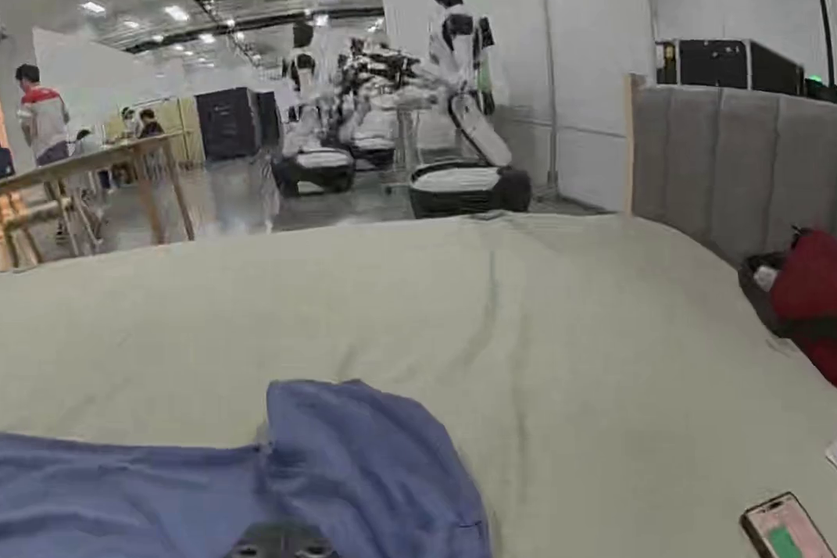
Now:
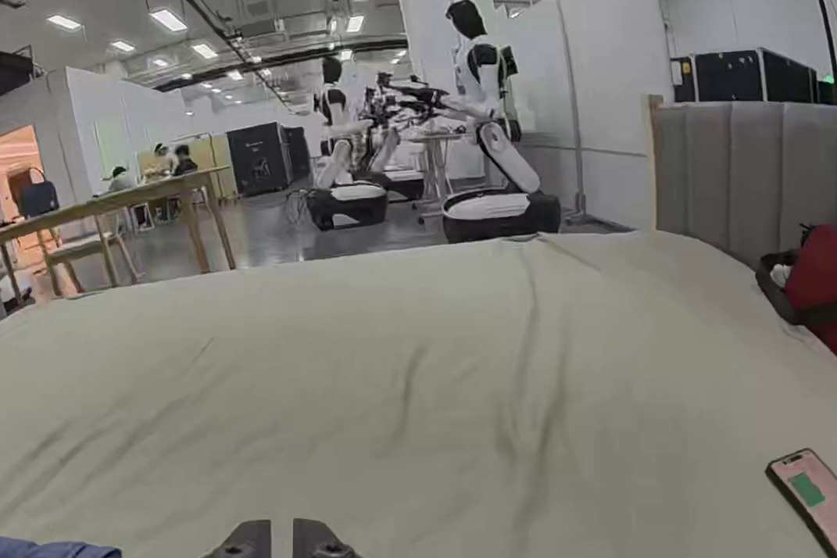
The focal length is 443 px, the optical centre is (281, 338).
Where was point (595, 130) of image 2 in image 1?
[572, 107]
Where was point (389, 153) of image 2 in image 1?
[359, 121]
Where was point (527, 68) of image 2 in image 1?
[505, 41]
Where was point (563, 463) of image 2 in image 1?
[513, 497]
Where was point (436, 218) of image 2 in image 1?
[403, 189]
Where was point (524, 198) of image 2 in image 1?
[493, 172]
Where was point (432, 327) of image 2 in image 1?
[380, 315]
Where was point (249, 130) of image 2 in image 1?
[218, 93]
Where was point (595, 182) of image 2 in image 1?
[569, 160]
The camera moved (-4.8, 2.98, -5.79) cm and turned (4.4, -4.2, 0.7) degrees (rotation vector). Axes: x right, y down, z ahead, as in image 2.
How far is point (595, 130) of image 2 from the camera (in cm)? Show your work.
In image 1: (572, 107)
Lens distortion: too large to triangulate
Depth ≈ 234.9 cm
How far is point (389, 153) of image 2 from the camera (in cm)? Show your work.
In image 1: (359, 121)
Lens distortion: too large to triangulate
Depth ≈ 455.6 cm
